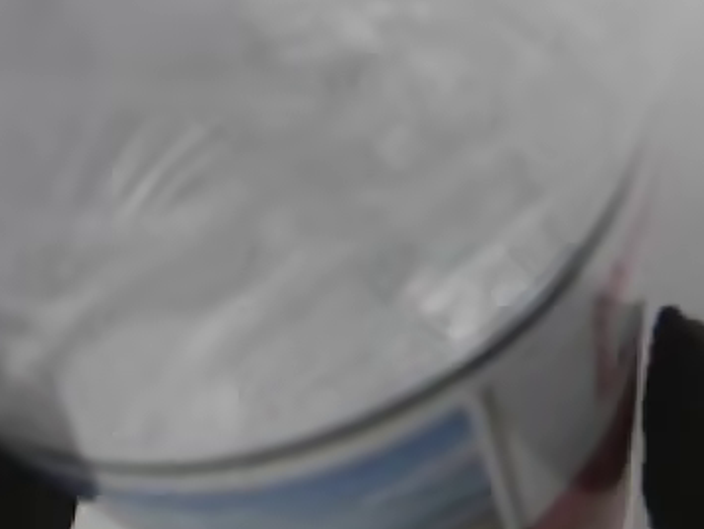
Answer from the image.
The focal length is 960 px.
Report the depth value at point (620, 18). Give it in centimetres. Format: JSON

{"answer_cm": 22.6}

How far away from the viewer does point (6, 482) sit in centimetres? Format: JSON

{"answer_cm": 9.3}

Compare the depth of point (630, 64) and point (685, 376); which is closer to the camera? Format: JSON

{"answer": "point (685, 376)"}

